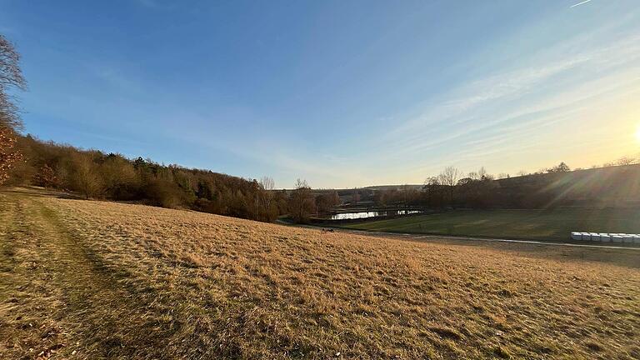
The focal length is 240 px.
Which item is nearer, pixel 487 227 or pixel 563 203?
pixel 487 227

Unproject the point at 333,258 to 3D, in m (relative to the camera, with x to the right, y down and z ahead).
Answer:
(0.70, 4.03, 12.51)

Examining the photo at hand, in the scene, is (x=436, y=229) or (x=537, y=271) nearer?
(x=537, y=271)

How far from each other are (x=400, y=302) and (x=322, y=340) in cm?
342

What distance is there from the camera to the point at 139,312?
5.43 m

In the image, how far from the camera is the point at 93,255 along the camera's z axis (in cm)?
906

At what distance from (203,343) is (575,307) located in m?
11.1

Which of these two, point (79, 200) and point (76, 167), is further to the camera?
point (76, 167)

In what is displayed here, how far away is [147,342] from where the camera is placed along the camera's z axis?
451 centimetres

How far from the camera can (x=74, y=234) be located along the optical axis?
39.0ft

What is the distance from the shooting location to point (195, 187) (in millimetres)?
76750

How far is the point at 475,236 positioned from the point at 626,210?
4061 cm

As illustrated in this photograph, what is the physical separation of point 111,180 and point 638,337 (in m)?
62.2

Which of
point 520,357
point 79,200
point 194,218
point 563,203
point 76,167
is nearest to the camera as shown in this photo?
point 520,357

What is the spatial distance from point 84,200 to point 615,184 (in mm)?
120008

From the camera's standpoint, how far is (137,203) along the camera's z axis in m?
43.4

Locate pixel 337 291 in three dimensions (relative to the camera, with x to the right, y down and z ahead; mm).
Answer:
(556, 3622, 7961)

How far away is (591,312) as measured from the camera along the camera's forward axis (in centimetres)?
766

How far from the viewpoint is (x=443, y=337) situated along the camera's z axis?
18.4 feet

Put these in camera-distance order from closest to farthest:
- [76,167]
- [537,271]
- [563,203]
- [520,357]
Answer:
1. [520,357]
2. [537,271]
3. [76,167]
4. [563,203]

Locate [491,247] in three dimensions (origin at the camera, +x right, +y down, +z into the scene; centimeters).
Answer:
(2114, 838, 3019)

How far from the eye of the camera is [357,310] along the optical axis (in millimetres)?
6688

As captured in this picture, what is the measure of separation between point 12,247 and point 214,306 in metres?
9.17
